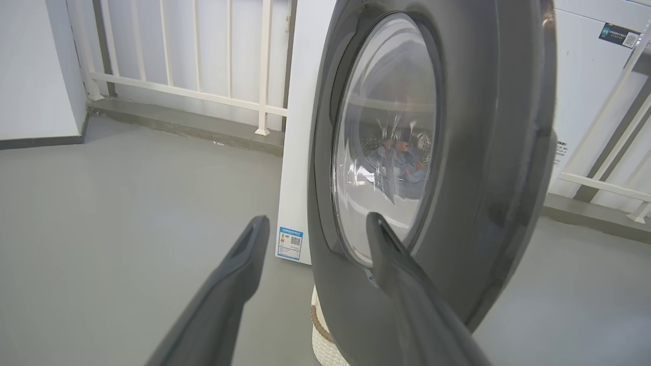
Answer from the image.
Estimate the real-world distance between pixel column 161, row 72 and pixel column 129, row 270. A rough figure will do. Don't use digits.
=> one hundred four centimetres
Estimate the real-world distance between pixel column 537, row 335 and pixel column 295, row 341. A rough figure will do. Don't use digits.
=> sixty-two centimetres
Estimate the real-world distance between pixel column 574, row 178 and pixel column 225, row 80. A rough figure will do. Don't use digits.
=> one hundred eighty-three centimetres
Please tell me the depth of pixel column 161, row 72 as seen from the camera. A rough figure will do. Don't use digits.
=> one hundred twenty centimetres
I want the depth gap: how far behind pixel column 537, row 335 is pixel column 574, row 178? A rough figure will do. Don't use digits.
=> sixty-two centimetres
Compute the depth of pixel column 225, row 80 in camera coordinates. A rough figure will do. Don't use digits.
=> one hundred seventeen centimetres
